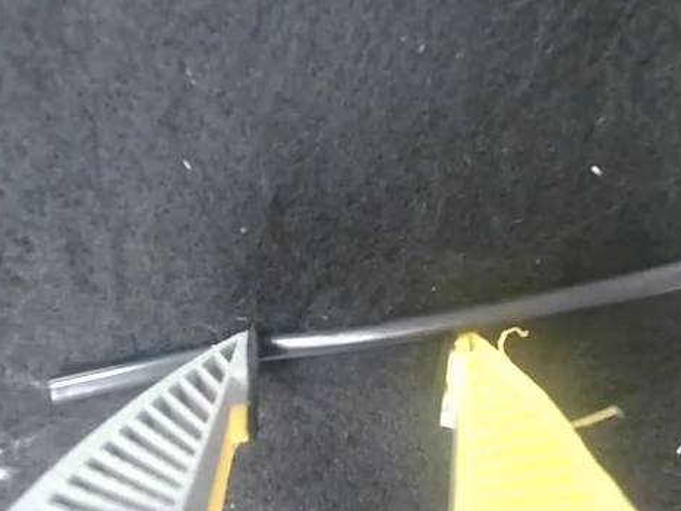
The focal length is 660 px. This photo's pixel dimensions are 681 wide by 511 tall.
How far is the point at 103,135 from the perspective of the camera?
0.103 meters

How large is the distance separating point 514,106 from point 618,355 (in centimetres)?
5.1

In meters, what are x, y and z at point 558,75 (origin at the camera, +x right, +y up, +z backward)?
(0.034, 0.028, -0.105)

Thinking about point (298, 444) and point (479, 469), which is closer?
point (479, 469)

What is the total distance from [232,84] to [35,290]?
4.8 cm

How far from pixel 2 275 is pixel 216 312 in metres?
0.036

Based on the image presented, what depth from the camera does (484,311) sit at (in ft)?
0.385

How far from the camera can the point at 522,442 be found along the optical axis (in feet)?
0.303

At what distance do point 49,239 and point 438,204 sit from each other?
0.064 m

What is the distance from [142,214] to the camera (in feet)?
0.353

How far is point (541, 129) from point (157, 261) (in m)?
0.066

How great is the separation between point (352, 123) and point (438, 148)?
0.015 metres

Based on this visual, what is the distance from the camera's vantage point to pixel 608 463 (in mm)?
133

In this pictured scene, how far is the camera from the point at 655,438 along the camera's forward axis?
0.131m

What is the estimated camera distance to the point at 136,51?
3.89 inches

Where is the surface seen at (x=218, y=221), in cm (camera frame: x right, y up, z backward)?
(-2.0, 0.6, -10.9)

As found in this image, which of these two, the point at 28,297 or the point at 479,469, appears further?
the point at 28,297

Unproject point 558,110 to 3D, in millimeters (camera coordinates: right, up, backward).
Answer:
(34, 23, -107)

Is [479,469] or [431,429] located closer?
[479,469]

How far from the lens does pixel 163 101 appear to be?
102 millimetres

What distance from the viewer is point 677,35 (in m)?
0.104
